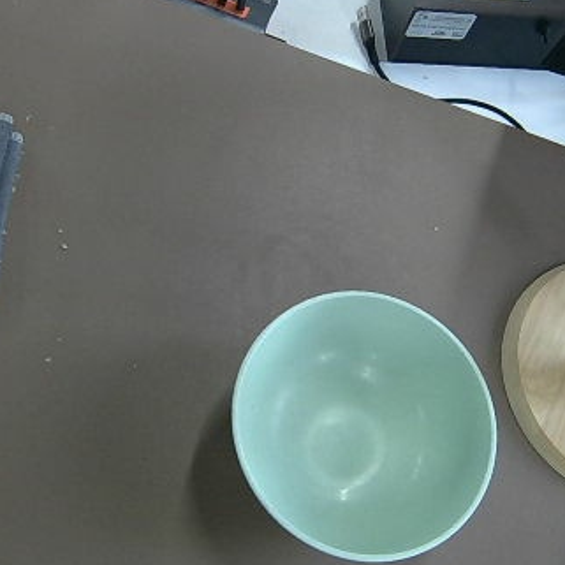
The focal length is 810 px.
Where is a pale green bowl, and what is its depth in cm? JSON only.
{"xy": [361, 410], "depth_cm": 44.8}
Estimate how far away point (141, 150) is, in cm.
49.9
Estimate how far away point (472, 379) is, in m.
0.420
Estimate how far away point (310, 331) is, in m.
0.428
